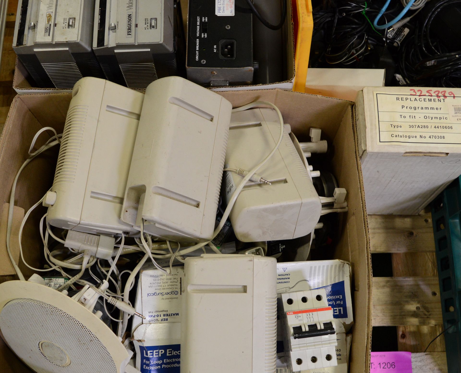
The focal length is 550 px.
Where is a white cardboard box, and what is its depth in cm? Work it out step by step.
Location: (334, 298)
Edges: (313, 261), (330, 372)
Apparent span = sqrt((330 - 313)^2 + (372 - 261)^2) = 112 px
Real span ≈ 12.3 cm
Depth = focal length * real span / apparent span = 550 * 12.3 / 112 = 60.4 cm
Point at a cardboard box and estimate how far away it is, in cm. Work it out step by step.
Location: (342, 82)
Edges: (305, 84), (385, 77)
Apparent span = sqrt((385 - 305)^2 + (84 - 77)^2) = 80 px
Real span ≈ 10.0 cm
Depth = focal length * real span / apparent span = 550 * 10.0 / 80 = 68.8 cm
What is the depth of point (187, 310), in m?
0.53
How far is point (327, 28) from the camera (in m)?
0.72
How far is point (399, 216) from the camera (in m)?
0.74
